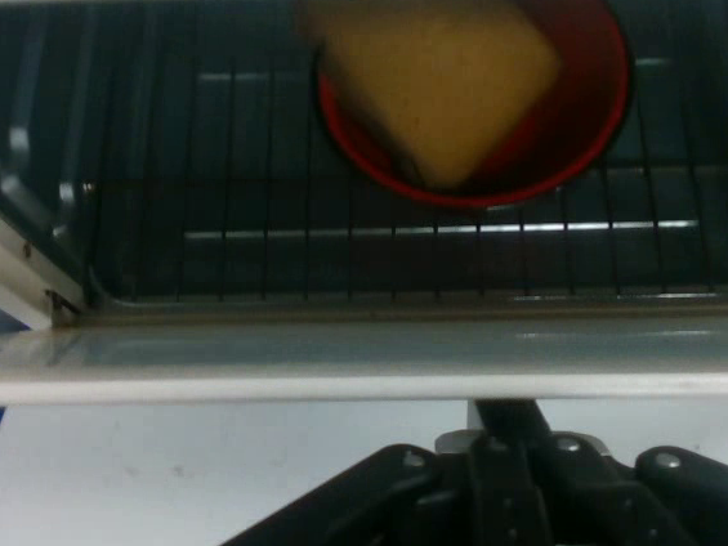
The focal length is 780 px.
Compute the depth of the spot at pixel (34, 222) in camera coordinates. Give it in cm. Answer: 36.1
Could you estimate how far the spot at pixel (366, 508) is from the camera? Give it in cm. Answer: 11.9
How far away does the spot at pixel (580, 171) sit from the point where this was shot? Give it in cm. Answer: 35.5
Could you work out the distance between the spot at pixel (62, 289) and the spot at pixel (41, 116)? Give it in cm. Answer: 8.4
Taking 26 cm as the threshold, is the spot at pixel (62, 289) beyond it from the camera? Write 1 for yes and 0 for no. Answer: 1
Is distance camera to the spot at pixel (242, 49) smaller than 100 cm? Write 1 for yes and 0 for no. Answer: 1
